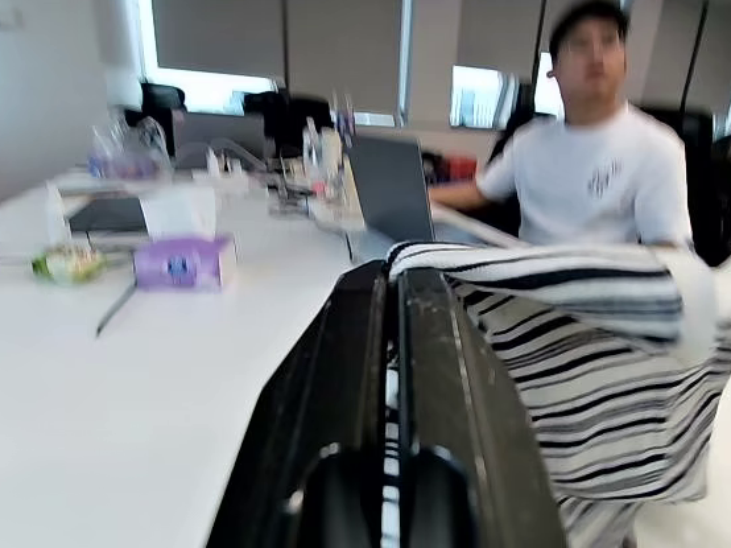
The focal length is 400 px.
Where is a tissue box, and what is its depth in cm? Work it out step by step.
Location: (178, 263)
Opposite edges: (184, 238), (184, 288)
Span in pixels = 288 - 238 = 50 px
Real span ~ 7.9 cm
Distance = focal length * real span / span in pixels = 400 * 7.9 / 50 = 63.2 cm
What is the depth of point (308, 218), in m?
1.074
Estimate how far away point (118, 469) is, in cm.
31.6
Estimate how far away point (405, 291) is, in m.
0.078
